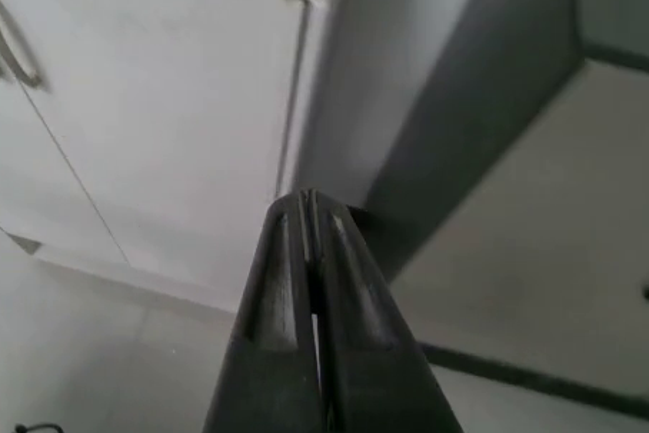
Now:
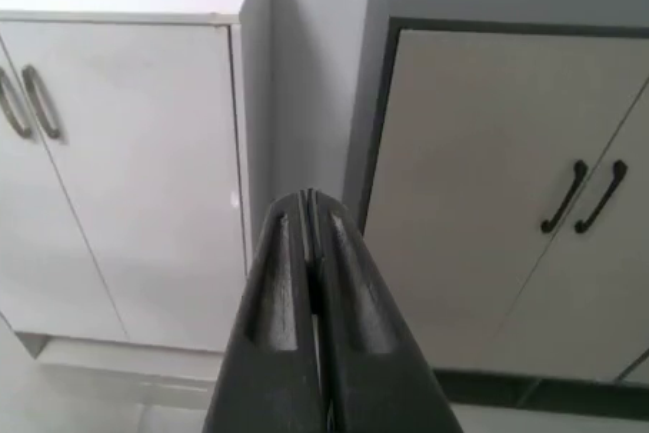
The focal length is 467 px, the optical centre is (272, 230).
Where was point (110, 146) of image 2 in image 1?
[112, 110]
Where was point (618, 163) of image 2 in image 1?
out of view
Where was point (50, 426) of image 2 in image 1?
[46, 326]
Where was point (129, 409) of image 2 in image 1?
[125, 321]
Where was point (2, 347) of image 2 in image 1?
out of view
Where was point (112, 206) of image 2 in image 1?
[113, 163]
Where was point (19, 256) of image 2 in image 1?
[6, 182]
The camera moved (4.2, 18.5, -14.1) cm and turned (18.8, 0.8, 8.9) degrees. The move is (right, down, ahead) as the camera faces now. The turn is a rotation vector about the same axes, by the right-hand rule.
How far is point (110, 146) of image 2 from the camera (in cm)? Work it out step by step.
Same point in image 1: (112, 110)
Lens distortion: small
Without the rotation = (112, 110) rotated by (-18.8, -0.8, -8.9) degrees = (103, 291)
Shift in y = 291 − 146 = 145 px
Pixels from centre = 291 − 230 = 61 px
Depth = (focal length × move down − pixels from centre × move ahead) ÷ shift = (467 × 18.5 − 61 × (-14.1)) ÷ 145 = (8639.5 − (-860.1)) ÷ 145 = 9499.6 ÷ 145 = 65.5 cm
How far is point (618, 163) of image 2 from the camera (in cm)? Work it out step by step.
Same point in image 1: out of view, so can't triangulate
Depth by eye ≈ 60.9 cm
